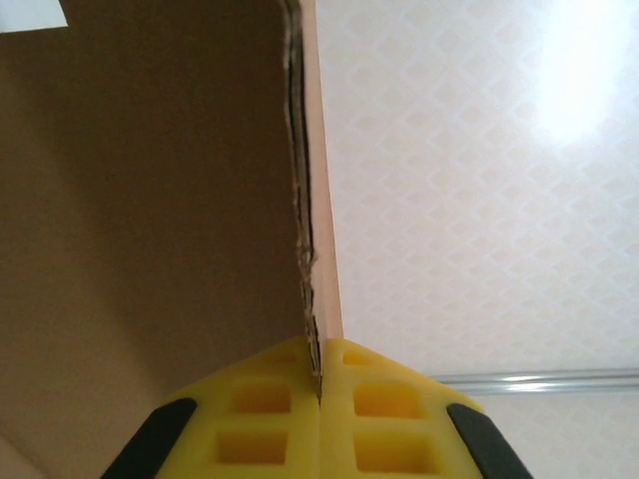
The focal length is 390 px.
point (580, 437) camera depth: 77 centimeters
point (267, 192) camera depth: 10 centimeters
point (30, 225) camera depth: 11 centimeters
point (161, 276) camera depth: 11 centimeters
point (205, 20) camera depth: 8 centimeters
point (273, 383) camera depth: 7 centimeters
